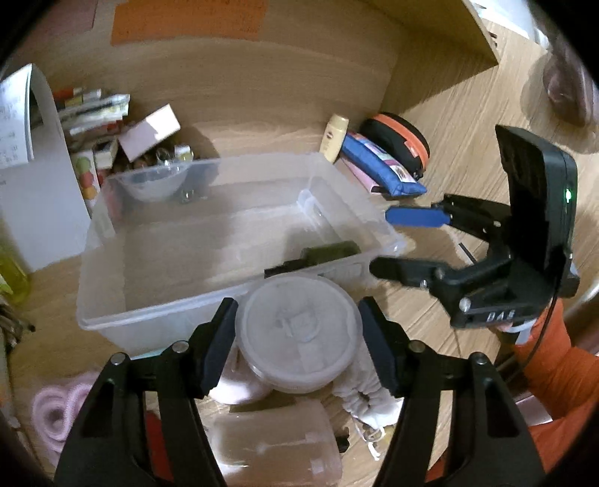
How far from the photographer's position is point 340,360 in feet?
0.319

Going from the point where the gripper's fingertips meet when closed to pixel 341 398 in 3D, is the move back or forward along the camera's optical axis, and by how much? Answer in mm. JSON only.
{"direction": "forward", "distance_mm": 26}

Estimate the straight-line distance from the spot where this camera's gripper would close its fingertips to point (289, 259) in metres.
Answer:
0.122

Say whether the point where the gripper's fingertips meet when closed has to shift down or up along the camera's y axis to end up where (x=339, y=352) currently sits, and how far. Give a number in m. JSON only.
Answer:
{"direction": "down", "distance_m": 0.018}

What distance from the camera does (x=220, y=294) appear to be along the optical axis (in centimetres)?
12.4

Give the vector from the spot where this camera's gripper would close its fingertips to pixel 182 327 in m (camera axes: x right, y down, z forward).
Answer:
(-0.078, 0.022, 0.001)

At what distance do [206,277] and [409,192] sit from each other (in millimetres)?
344

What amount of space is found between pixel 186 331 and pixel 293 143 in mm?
376

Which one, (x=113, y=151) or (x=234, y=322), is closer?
(x=234, y=322)

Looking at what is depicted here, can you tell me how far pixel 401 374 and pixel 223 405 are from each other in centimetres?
13.9

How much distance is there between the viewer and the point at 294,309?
0.114 m

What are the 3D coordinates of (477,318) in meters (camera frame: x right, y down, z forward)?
(0.098, 0.042, 0.093)

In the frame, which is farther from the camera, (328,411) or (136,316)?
(328,411)

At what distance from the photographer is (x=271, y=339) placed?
3.98 inches

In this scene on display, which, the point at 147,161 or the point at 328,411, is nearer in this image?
the point at 328,411

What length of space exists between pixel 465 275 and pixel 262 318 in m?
0.119

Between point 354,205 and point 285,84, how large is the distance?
0.243 m

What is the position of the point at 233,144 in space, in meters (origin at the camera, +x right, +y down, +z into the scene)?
(-0.108, -0.162, 0.345)

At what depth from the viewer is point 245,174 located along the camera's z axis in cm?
25.0

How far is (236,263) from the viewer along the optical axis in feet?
0.755

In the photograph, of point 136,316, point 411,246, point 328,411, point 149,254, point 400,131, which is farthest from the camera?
point 400,131

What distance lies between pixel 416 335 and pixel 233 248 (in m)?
0.224

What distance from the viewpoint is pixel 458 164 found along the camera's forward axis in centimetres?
34.0

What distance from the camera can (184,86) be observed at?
23.0 cm

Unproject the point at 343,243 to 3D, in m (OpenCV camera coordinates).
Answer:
(0.044, 0.001, 0.227)

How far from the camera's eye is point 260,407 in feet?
0.462

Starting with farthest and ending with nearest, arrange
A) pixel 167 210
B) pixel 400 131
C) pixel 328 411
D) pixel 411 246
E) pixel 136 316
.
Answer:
pixel 400 131
pixel 411 246
pixel 167 210
pixel 328 411
pixel 136 316
